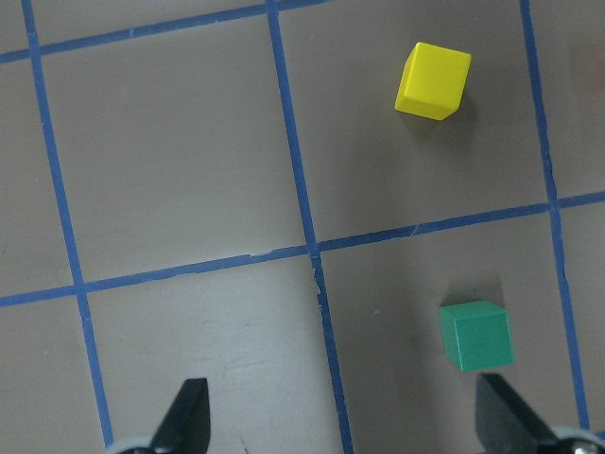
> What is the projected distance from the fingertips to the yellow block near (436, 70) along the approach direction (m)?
0.239 meters.
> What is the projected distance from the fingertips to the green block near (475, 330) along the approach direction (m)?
0.220 meters.
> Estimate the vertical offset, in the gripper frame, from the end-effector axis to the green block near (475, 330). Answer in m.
Down 0.057 meters.
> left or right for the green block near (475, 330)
Right.
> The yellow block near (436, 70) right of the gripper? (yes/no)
Yes.
